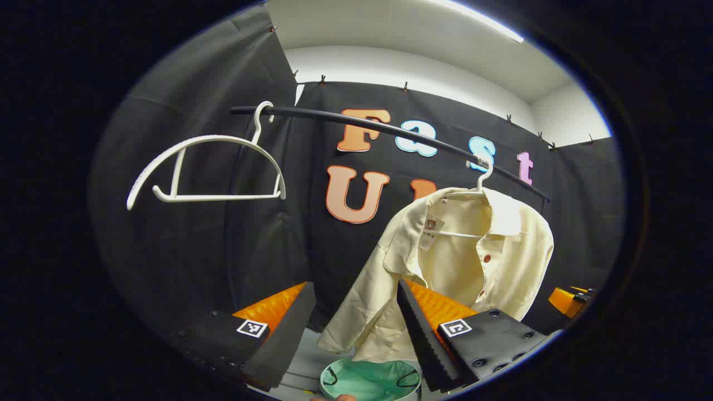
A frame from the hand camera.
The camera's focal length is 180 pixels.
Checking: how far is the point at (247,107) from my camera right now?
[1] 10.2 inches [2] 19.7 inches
[1] 10.2 inches
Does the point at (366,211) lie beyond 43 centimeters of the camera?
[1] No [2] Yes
[2] Yes
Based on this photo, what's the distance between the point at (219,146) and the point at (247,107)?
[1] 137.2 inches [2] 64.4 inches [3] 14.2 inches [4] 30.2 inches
[3] 14.2 inches
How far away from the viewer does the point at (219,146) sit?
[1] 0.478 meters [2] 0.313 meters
[1] 0.478 meters
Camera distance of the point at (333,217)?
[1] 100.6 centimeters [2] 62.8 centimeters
[1] 100.6 centimeters
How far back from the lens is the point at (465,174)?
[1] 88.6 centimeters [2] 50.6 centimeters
[1] 88.6 centimeters
